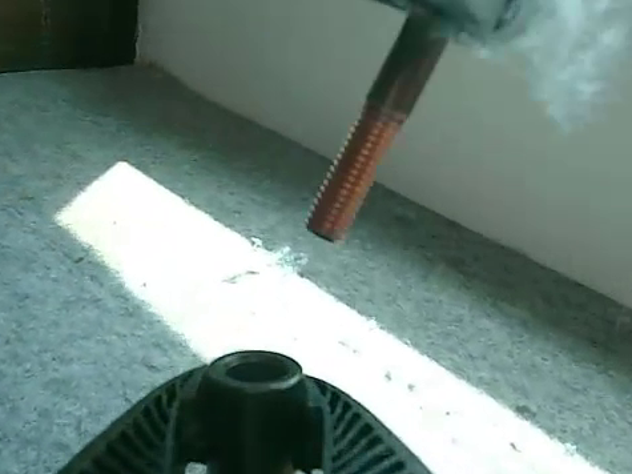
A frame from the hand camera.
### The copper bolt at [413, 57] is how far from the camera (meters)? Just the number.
0.119

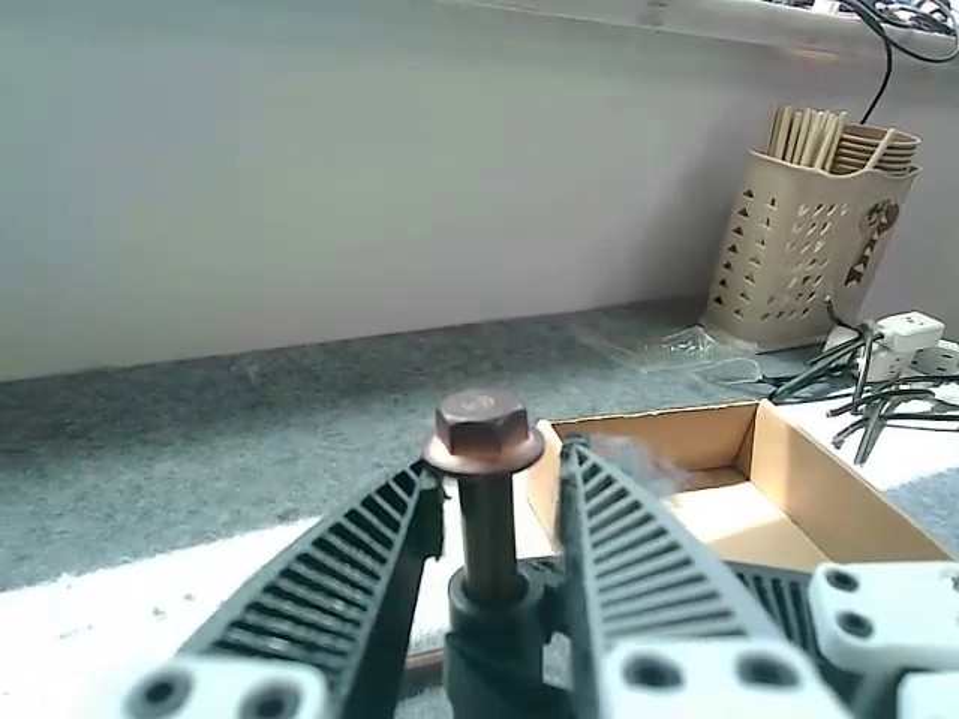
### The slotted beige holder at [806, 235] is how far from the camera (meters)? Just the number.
0.546

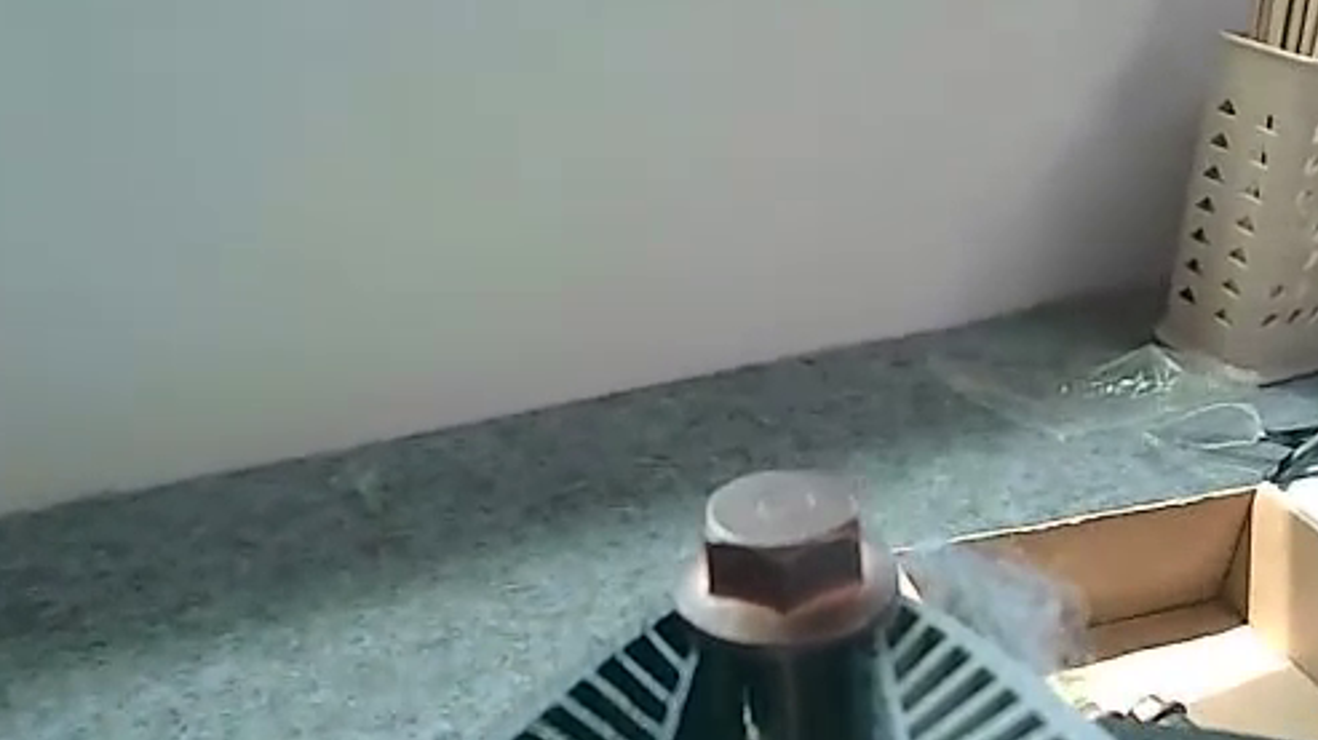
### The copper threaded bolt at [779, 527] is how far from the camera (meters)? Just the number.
0.120

